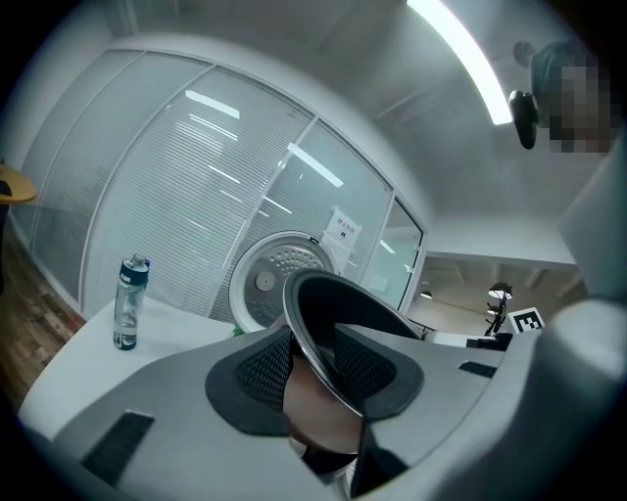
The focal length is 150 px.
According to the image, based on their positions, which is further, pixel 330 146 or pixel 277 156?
pixel 330 146

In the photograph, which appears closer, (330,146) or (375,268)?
(330,146)

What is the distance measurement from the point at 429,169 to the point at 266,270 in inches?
104.64

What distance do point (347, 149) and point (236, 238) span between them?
120.6cm

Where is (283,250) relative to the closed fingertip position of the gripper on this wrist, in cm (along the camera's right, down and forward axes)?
(-6.6, -5.6, 20.6)

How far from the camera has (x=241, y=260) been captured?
0.258 meters

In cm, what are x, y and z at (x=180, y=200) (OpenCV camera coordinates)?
(-78.4, -31.5, 70.0)

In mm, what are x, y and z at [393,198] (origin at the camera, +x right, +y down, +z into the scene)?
(892, -584, 1433)

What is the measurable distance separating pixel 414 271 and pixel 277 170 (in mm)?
1986

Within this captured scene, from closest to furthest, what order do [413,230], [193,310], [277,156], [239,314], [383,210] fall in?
[239,314] → [193,310] → [277,156] → [383,210] → [413,230]

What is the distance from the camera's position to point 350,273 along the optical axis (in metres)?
1.279

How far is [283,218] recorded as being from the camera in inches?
39.16

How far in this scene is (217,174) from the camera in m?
0.779

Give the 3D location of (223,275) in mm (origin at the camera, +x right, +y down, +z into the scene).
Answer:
(-545, 148, 851)

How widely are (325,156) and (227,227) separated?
93.2 centimetres

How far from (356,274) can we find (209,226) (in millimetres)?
1205

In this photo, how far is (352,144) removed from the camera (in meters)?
1.155

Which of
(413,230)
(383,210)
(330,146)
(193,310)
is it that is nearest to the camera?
(193,310)

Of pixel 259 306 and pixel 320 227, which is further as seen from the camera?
pixel 320 227

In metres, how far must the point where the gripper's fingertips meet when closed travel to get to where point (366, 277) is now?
1.364

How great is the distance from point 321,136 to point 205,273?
53.48 inches

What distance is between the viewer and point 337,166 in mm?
1141

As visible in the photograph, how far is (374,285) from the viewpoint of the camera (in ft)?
4.934

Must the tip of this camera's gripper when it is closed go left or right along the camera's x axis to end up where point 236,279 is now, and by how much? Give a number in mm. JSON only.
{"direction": "left", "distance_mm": 145}

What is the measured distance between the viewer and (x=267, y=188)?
3.027 ft

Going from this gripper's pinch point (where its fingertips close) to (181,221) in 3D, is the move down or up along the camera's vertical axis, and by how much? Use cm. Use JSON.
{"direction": "up", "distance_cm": 23.6}

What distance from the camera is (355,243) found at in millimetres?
1264
